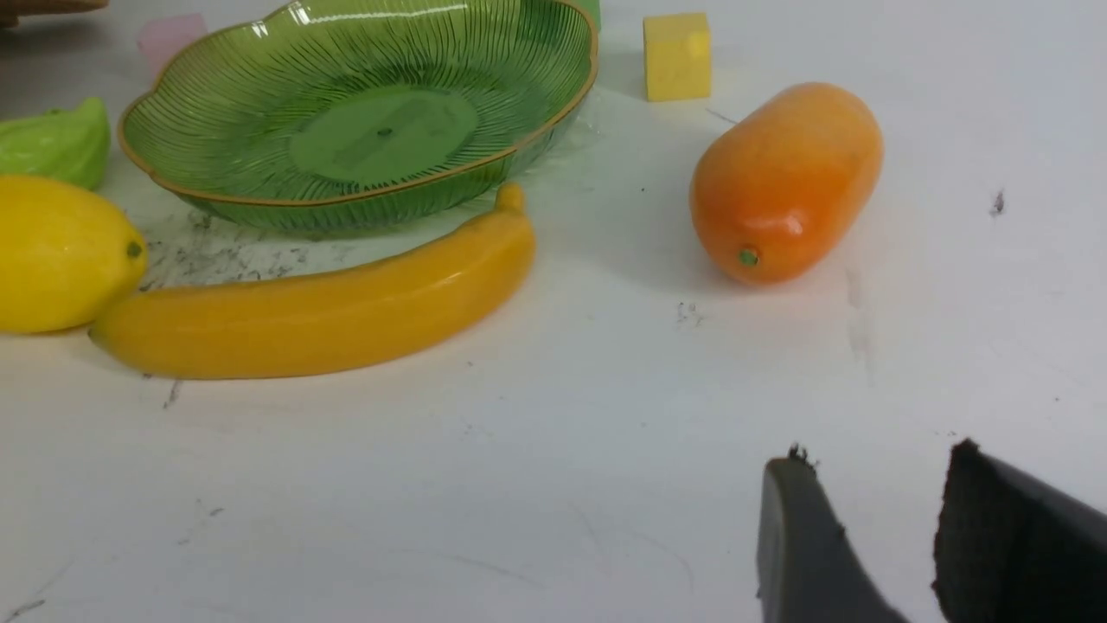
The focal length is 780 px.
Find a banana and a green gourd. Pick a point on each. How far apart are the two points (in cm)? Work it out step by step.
Banana: pixel (324, 323), depth ≈ 29.2 cm
Green gourd: pixel (55, 144), depth ≈ 39.9 cm
Gap across the image ≈ 19.2 cm
Depth gap = 39.9 - 29.2 = 10.7 cm
Distance = sqrt(gap across the image^2 + depth gap^2) = sqrt(19.2^2 + 10.7^2) = 22.0 cm
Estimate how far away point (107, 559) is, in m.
0.259
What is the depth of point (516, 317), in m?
0.325
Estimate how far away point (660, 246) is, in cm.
35.0
